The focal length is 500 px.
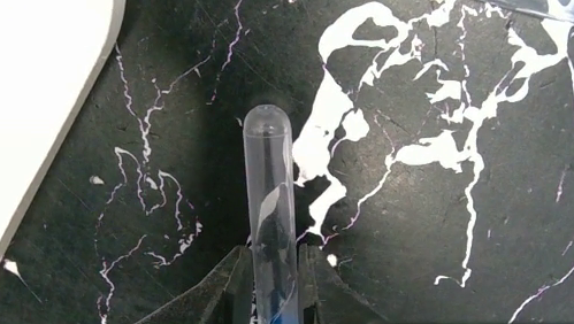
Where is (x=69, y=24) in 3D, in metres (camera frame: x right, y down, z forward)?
(-0.050, -0.031, 0.118)

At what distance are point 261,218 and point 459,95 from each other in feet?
0.209

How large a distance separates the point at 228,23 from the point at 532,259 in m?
0.114

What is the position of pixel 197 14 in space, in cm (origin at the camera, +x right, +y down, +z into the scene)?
(-2.2, -3.6, 12.5)

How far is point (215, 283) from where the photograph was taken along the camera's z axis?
4.30 inches

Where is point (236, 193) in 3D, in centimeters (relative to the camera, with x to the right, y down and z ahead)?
(-1.4, 0.9, 14.3)

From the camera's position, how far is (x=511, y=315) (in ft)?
0.521

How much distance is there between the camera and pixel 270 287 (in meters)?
0.149

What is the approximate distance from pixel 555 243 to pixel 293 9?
0.104 m

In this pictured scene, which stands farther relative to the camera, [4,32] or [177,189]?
[177,189]

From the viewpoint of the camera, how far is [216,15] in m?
0.125

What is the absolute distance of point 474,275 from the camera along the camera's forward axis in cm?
15.3

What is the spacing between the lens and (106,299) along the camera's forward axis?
0.516ft

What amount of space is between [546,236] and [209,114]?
0.106 metres

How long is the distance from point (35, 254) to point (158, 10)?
8.4cm

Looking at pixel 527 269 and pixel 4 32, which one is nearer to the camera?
pixel 4 32

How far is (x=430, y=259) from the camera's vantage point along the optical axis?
0.151 m

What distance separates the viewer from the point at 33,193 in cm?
14.0

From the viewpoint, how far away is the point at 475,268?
15.2 centimetres

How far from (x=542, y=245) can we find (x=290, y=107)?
88 mm
